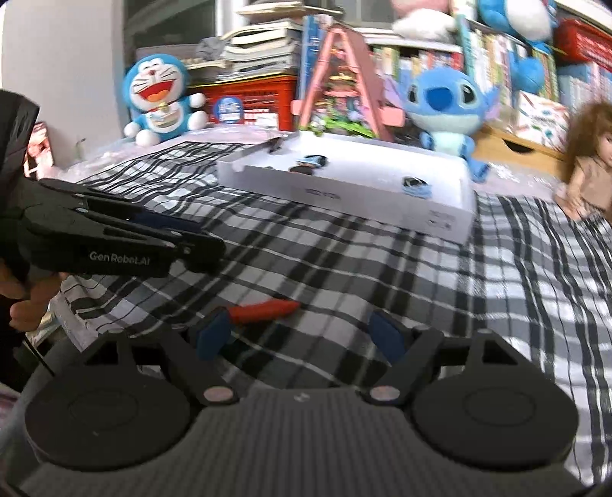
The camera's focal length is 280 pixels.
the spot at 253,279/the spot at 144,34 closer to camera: The spot at 253,279
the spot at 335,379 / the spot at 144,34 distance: 90.8 cm
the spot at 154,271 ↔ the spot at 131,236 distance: 2.2 cm
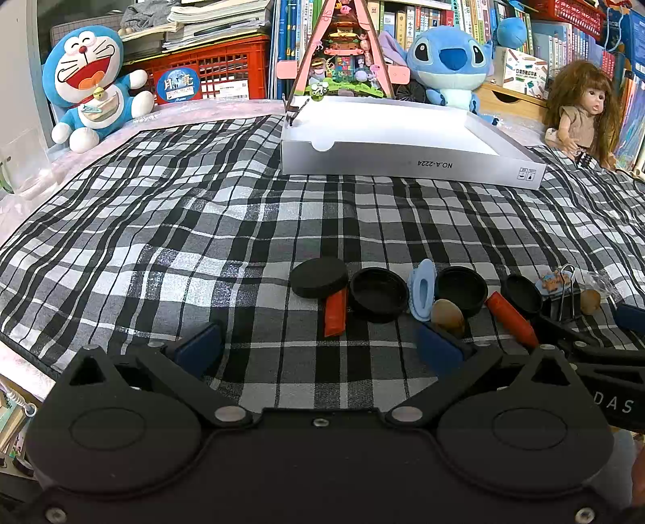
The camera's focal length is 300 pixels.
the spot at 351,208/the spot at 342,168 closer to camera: The spot at 351,208
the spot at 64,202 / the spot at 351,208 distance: 32.8 cm
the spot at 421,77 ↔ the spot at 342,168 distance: 31.7 cm
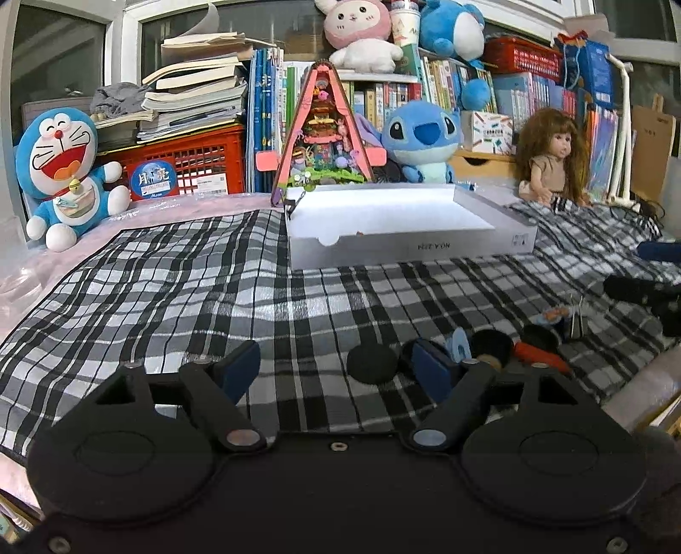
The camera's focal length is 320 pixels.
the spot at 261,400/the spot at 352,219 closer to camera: The spot at 261,400
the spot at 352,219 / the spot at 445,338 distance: 25.3 cm
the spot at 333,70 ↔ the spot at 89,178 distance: 46.3 cm
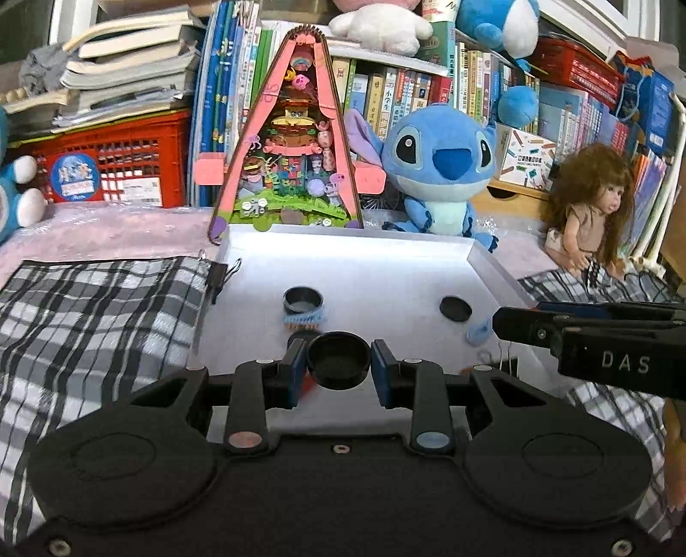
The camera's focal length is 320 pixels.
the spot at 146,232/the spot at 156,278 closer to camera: The spot at 156,278
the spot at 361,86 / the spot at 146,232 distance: 36.6 cm
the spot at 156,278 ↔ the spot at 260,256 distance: 11.0 cm
